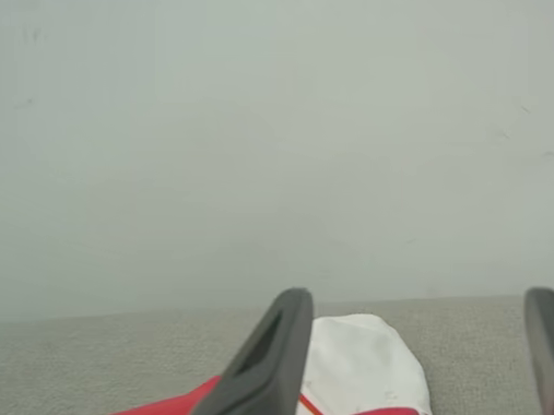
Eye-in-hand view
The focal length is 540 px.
**Question:** What's the range from the camera to point column 131, row 347 (m)? Round it. Digits only.
**Answer:** 0.45

**Question:** Tell me the distance from the camera to point column 89, row 125. In m, please. Round it. Digits only.
**Answer:** 0.69

**Question:** Would you say point column 67, row 134 sits under 1.6 meters away from the camera? Yes or no?
**Answer:** Yes

**Question:** distance from camera to point column 9, row 297 (m)? Round it. Digits only.
**Answer:** 0.81

**Question:** distance camera point column 39, row 234
In m, please. Round it. Digits only.
**Answer:** 0.76

**Question:** Could you work out the distance between point column 105, row 78 and point column 225, row 190 (m)? Round it. Digits only.
**Answer:** 0.17

